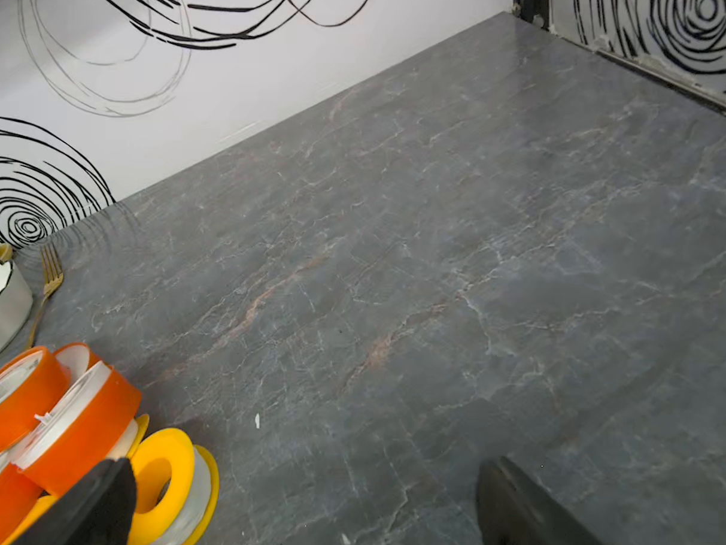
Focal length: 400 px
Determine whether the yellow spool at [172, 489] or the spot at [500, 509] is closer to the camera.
The spot at [500, 509]
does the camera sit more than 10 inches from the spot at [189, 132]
Yes
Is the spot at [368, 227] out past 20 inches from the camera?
No
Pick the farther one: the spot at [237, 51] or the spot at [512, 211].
The spot at [237, 51]
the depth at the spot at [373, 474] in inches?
~8.3 inches
